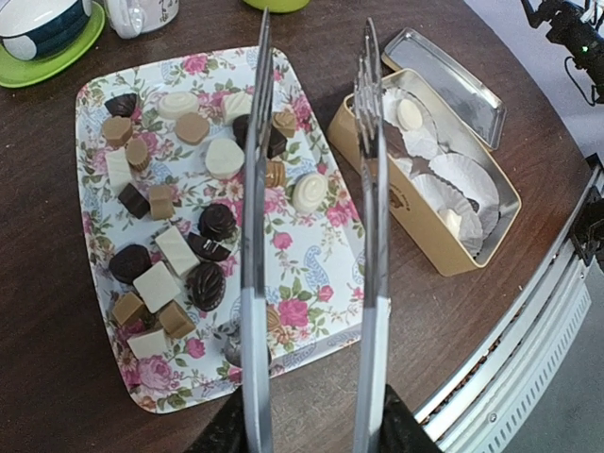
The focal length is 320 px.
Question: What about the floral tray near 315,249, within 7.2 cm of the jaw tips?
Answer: no

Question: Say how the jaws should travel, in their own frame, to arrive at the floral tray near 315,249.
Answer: right 0.2 cm; down 3.0 cm; forward 16.8 cm

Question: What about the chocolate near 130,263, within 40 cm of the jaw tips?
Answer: yes

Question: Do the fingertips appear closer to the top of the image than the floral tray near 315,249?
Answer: no

